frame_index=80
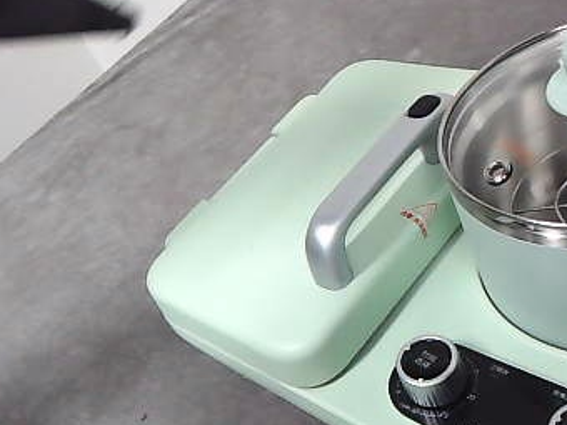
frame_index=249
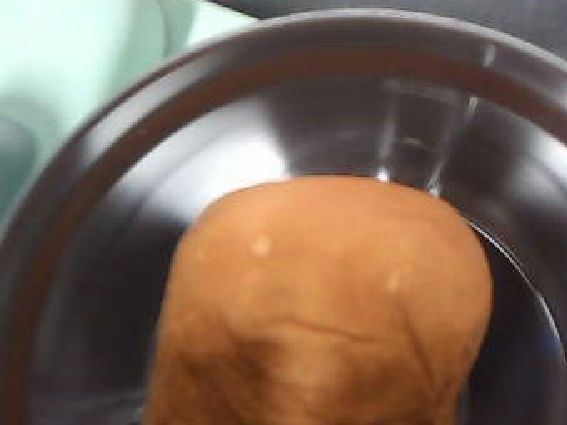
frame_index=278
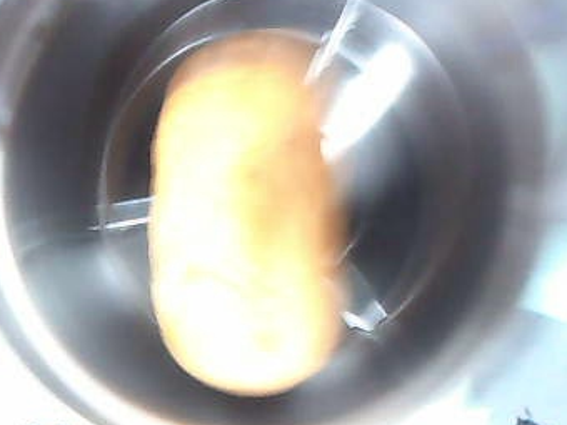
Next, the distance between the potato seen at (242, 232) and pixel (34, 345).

It's about 2.5 in.

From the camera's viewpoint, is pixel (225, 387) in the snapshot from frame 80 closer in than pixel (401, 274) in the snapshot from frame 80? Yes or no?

No

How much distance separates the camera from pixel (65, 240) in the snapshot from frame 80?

Maybe 29.5 in.

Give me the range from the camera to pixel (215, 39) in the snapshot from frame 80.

The depth is 37.5 in.

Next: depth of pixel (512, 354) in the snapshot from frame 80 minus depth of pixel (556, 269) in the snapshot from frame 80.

By about 2.1 in.

